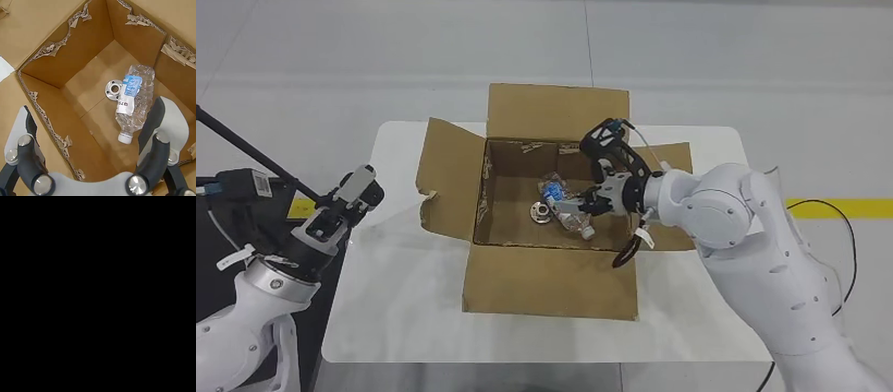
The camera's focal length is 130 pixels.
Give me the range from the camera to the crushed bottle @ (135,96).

28.8 cm

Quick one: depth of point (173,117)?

8.3 cm

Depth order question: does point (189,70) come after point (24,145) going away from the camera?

yep

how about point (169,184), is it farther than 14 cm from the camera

nope

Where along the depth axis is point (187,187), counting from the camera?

7.1 cm

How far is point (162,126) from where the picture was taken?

8.0 cm

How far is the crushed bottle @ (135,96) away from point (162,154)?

22.6 cm

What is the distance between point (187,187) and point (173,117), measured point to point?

4.0 cm

